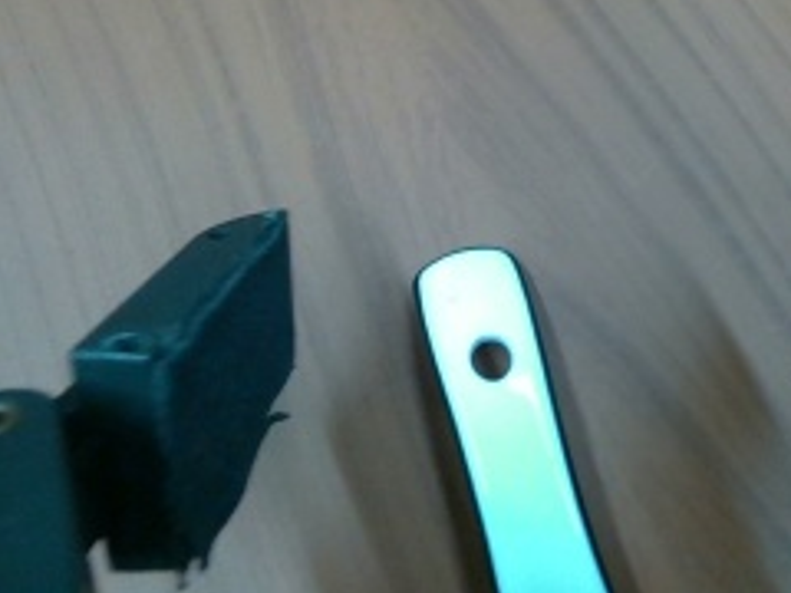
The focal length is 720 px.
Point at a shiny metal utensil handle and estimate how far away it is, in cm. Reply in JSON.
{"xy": [509, 433], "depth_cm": 10.2}
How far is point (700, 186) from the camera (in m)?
0.13
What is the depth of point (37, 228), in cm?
12.3
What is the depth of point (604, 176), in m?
0.13
